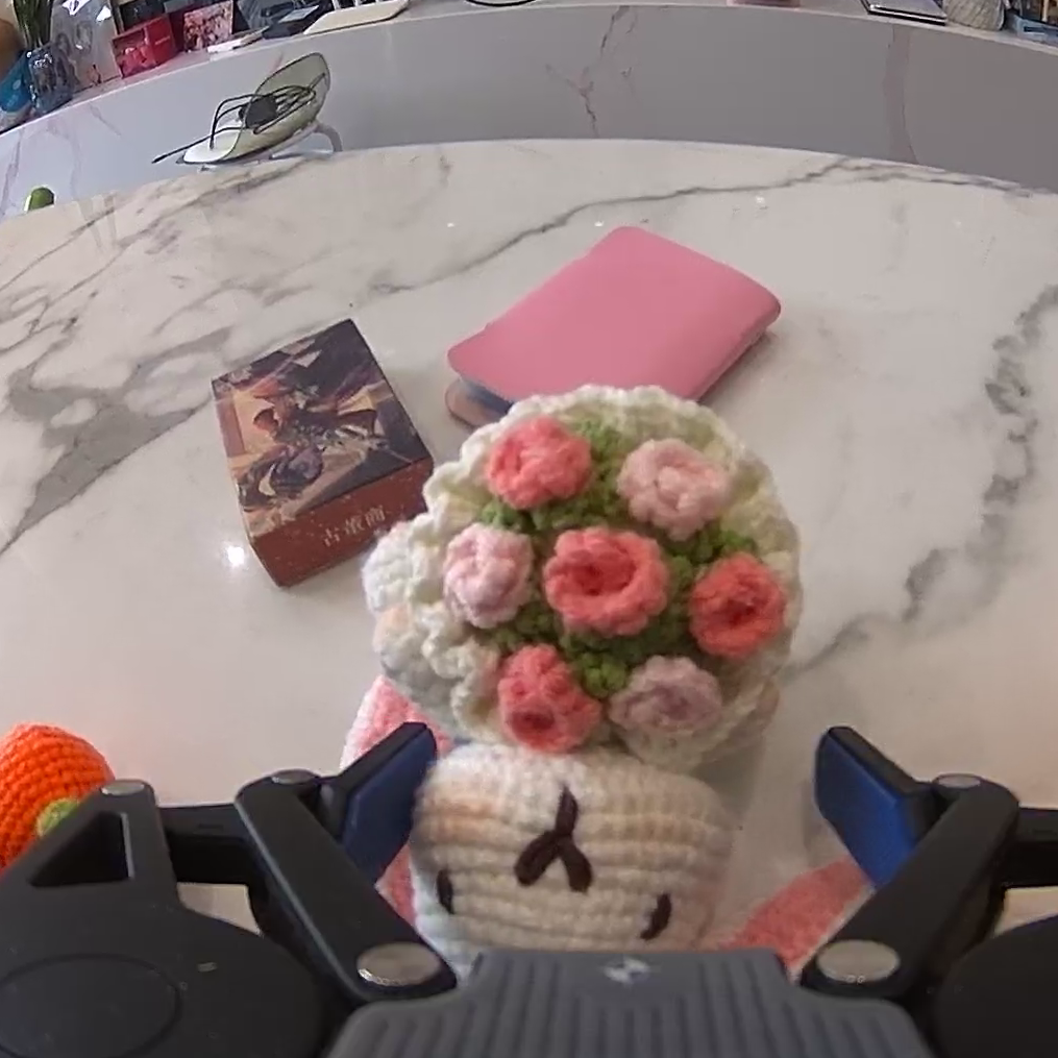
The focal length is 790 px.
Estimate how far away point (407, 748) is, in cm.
11.5
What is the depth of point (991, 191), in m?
0.369
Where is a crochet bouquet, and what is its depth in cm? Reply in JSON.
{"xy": [589, 606], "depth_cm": 10.4}
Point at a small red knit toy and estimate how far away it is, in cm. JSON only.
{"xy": [32, 774], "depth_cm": 13.4}
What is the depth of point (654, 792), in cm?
10.5
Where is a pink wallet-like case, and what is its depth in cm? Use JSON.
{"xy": [635, 314], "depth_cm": 25.3}
